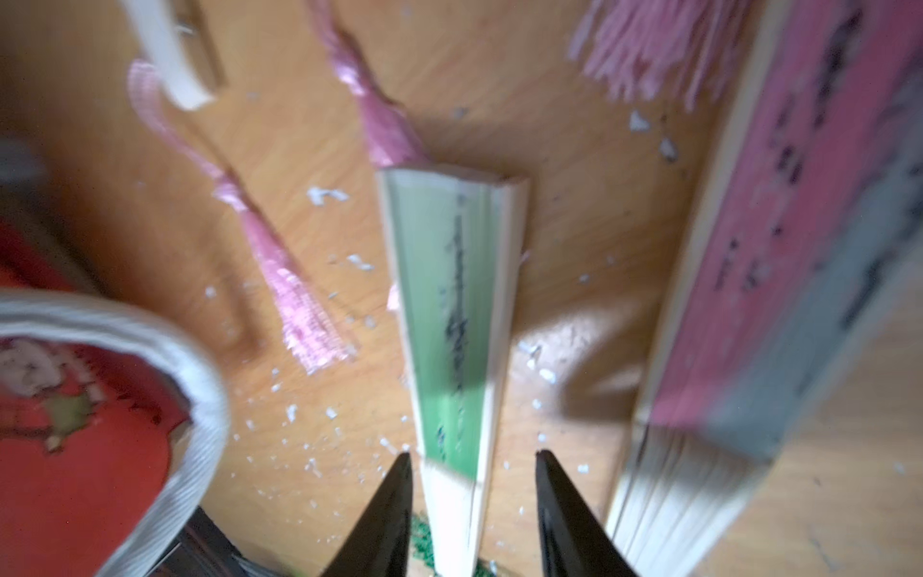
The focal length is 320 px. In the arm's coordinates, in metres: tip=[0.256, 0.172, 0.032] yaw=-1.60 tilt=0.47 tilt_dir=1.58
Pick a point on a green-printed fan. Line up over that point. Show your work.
Green-printed fan: pixel (448, 298)
Going straight down, the gripper lands at: (489, 423)
Gap right in the image ≈ -0.013 m
Gap up in the image ≈ 0.044 m
Image right, in the arm's axes = (cos(yaw), sin(yaw)) = (cos(-1.60), sin(-1.60)) = (-0.029, -1.000)
Image up, in the arm's axes = (-sin(yaw), cos(yaw)) = (1.000, -0.029)
Move = gap right × image right + gap up × image up = -0.013 × (-0.029, -1.000) + 0.044 × (1.000, -0.029) = (0.044, 0.012) m
New position = tip + move = (0.256, 0.172) + (0.044, 0.012) = (0.300, 0.184) m
Distance to move = √(0.044² + 0.012²) = 0.046 m
Lined up before moving (within 0.02 m)? 0.046 ≥ 0.02, so no
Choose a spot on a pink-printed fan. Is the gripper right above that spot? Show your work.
Pink-printed fan: pixel (779, 250)
Going straight down, the gripper lands at: (489, 423)
Gap right in the image ≈ 0.053 m
Gap up in the image ≈ 0.068 m
Image right, in the arm's axes = (cos(yaw), sin(yaw)) = (cos(-1.60), sin(-1.60)) = (-0.029, -1.000)
Image up, in the arm's axes = (-sin(yaw), cos(yaw)) = (1.000, -0.029)
Move = gap right × image right + gap up × image up = 0.053 × (-0.029, -1.000) + 0.068 × (1.000, -0.029) = (0.066, -0.055) m
New position = tip + move = (0.256, 0.172) + (0.066, -0.055) = (0.322, 0.117) m
Distance to move = √(0.066² + (-0.055)²) = 0.086 m
Lined up (within 0.02 m)? 0.086 ≥ 0.02, so no
